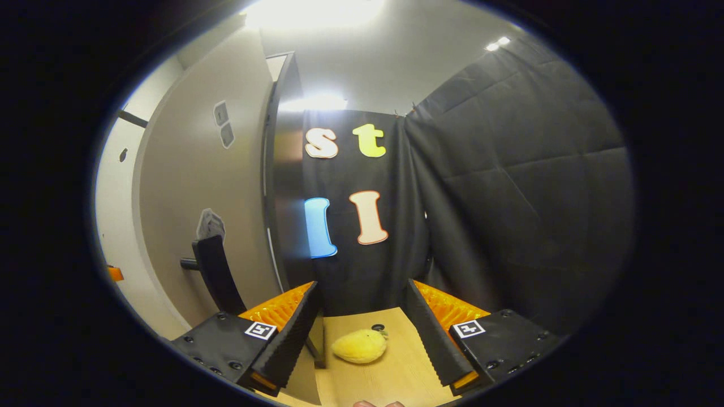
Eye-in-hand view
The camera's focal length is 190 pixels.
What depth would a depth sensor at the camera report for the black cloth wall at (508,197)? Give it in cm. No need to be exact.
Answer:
49
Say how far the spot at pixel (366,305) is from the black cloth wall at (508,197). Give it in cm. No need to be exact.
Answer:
94
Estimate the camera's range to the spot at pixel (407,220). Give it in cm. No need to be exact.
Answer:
103
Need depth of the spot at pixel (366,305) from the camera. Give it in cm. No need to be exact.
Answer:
90
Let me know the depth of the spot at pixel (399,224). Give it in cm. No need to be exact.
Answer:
102
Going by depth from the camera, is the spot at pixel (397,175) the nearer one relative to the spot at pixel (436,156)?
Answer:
Nope.
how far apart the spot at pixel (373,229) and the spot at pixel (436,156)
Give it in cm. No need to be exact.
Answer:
57
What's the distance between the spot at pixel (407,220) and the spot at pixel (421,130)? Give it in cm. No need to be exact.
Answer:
64
